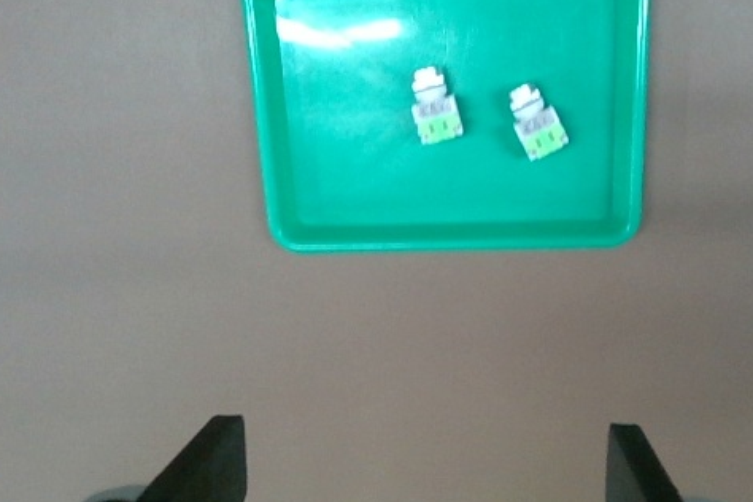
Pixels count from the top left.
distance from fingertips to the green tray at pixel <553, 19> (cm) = 44.5
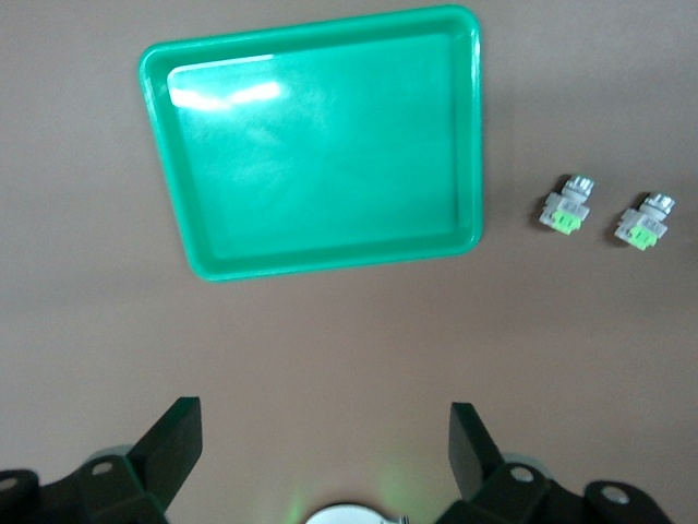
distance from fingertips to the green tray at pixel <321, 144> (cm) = 35.6
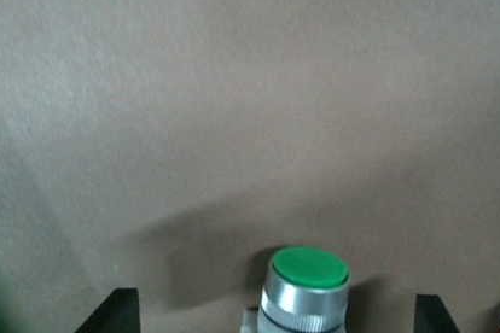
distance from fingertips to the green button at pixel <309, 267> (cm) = 3.3
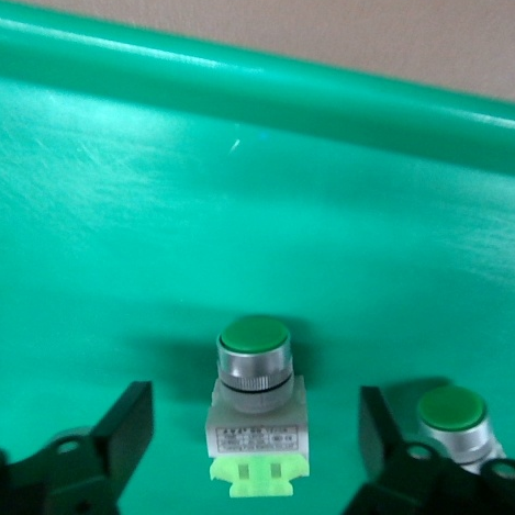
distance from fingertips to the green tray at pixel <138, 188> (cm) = 9.7
